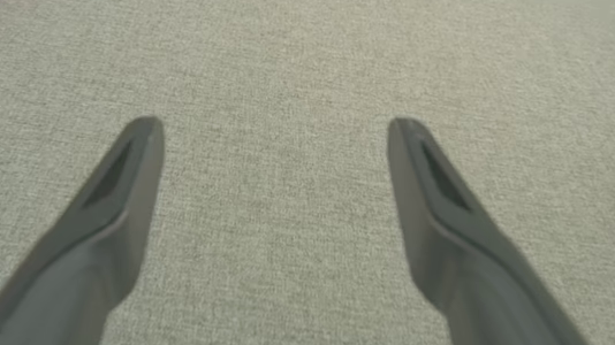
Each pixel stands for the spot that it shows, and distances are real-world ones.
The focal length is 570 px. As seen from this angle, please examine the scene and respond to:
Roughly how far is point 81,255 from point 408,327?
155 mm

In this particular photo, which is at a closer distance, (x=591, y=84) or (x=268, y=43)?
(x=268, y=43)

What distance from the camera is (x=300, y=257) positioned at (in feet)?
0.711

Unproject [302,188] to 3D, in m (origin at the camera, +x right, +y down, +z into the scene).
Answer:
(-0.002, 0.006, 0.238)

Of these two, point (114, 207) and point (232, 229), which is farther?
point (232, 229)

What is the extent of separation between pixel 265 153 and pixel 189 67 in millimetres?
67

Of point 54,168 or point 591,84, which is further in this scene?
point 591,84

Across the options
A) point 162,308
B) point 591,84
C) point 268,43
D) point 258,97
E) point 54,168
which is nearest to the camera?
point 162,308

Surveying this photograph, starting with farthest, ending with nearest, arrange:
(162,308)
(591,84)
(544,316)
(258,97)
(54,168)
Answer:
1. (591,84)
2. (258,97)
3. (54,168)
4. (162,308)
5. (544,316)

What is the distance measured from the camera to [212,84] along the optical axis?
26.9 centimetres

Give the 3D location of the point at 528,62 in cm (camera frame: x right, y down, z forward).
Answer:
(13.3, -6.7, 34.6)

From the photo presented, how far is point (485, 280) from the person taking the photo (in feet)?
0.249

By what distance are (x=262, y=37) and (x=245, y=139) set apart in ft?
0.276

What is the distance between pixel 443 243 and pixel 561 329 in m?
0.018

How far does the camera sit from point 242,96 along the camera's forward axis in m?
0.269

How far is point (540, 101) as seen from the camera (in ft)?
1.034

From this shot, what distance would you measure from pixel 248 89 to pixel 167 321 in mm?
124

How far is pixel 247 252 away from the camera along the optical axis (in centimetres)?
21.3

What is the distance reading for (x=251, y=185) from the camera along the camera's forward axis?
0.233 metres

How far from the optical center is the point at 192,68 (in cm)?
27.5

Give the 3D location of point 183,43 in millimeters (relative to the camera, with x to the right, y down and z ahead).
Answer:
(-66, -69, 289)

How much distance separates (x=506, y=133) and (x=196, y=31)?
170 millimetres

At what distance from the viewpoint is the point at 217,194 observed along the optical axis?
0.742 feet
